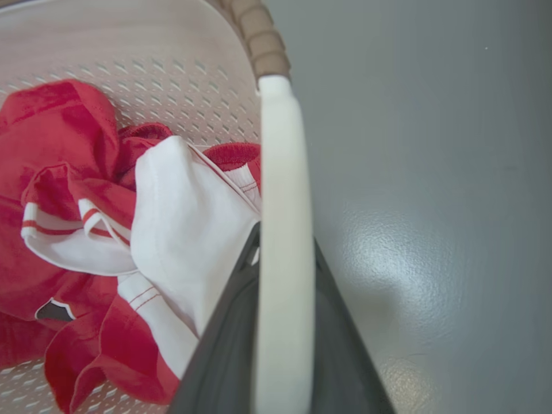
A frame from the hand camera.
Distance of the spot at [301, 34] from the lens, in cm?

about 24 cm

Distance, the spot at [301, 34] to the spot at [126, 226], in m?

about 0.21 m

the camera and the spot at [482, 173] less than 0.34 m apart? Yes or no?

yes

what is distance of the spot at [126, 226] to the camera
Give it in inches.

about 6 in

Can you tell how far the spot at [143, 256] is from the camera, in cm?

about 15 cm

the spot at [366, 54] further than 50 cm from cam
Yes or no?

no

